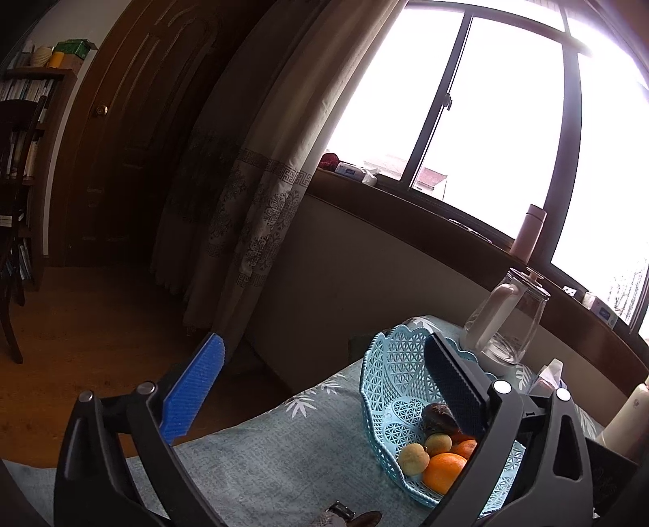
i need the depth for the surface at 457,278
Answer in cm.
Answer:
61.6cm.
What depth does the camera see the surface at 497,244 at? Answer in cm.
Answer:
64.8cm.
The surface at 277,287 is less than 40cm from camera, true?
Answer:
No.
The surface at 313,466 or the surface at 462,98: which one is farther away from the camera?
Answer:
The surface at 462,98.
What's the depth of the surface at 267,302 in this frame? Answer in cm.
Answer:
103.7cm.
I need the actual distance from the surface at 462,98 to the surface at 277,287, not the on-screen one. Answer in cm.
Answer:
108.9cm.
